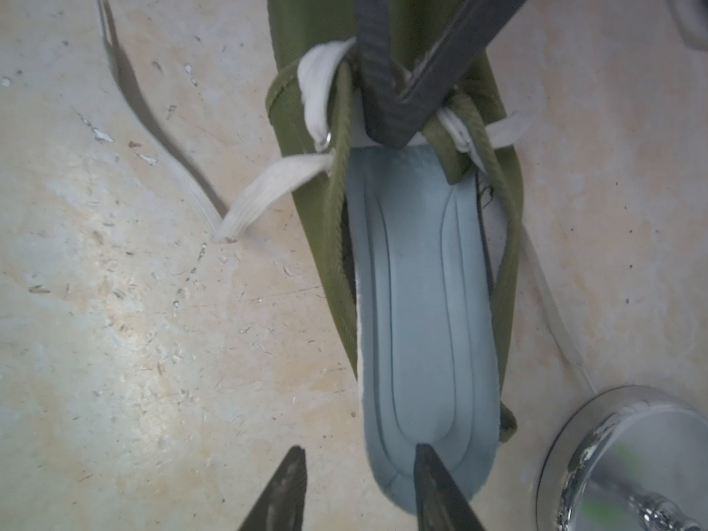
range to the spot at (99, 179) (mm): 157
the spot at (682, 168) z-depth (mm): 214
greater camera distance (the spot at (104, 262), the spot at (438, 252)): spot at (104, 262)
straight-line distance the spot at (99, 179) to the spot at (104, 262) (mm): 39
